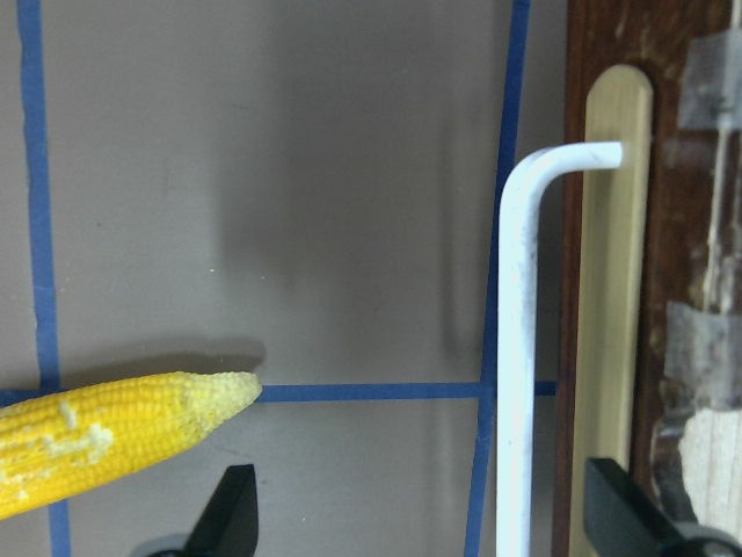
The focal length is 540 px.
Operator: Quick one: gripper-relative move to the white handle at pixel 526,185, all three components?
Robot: right: 3.0 cm, up: 8.5 cm, back: 0.0 cm
